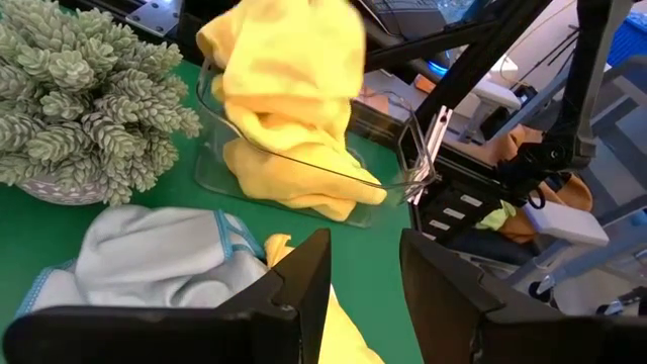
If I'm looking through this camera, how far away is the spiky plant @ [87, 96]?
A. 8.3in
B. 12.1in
A.

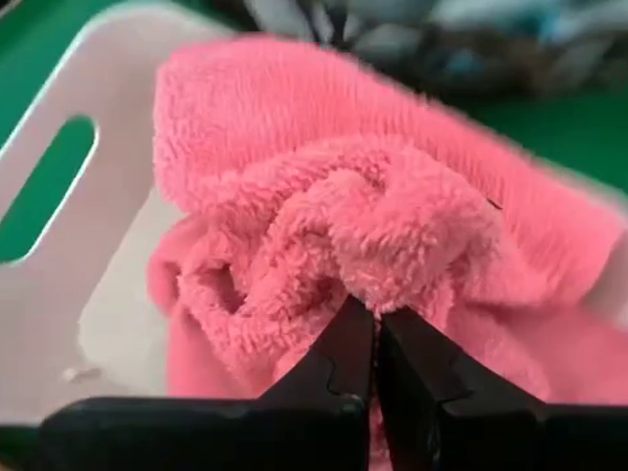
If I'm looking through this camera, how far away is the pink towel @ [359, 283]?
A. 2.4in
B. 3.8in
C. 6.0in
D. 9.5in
B.

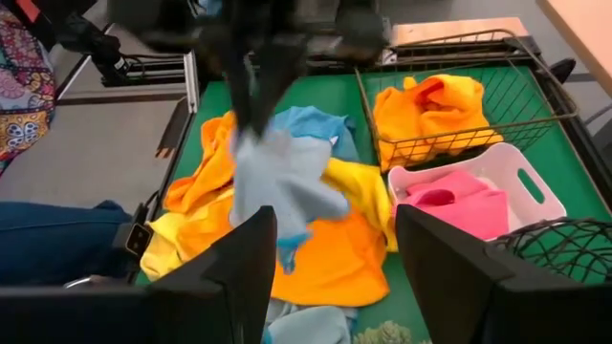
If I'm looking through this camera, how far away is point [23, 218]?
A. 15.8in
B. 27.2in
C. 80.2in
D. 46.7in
B.

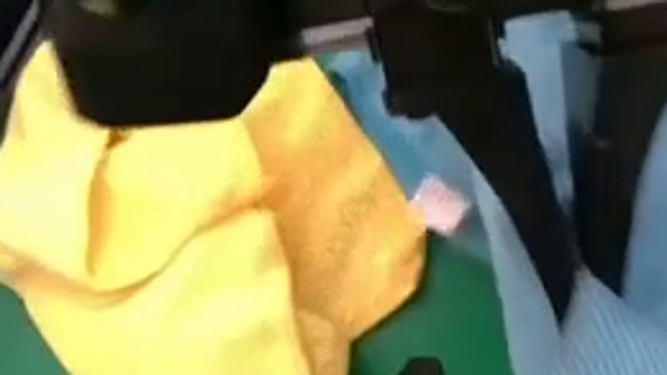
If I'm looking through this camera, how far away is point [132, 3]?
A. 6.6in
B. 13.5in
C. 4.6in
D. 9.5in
A.

